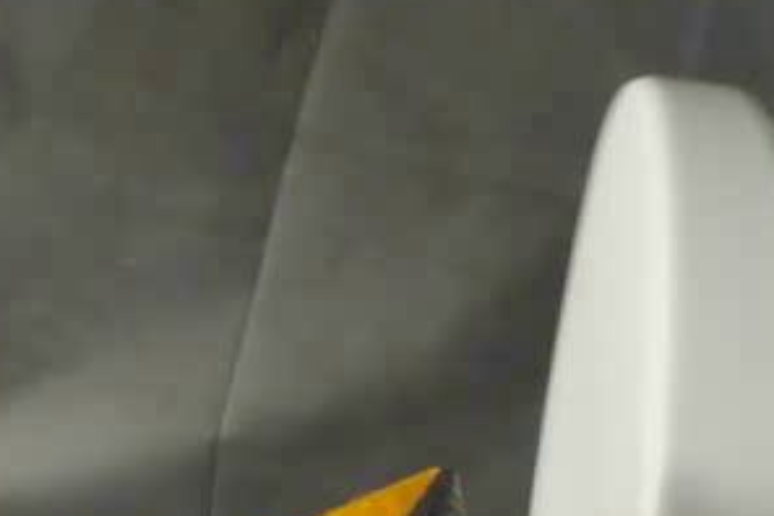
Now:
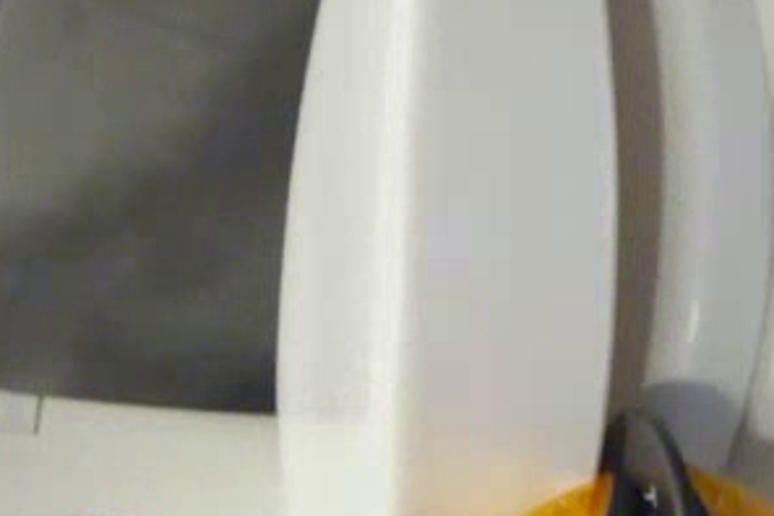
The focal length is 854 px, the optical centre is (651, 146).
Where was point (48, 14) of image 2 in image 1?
[312, 243]
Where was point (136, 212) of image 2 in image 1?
[399, 421]
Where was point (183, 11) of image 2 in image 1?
[441, 243]
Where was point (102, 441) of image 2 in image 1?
out of view
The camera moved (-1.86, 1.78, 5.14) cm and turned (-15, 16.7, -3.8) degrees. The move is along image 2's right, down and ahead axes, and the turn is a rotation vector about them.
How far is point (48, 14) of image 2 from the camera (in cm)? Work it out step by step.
Match in image 1: (312, 243)
Lens distortion: too large to triangulate
Estimated depth ≈ 55.8 cm
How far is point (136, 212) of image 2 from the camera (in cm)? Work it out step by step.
Match in image 1: (399, 421)
Lens distortion: too large to triangulate
Estimated depth ≈ 63.2 cm
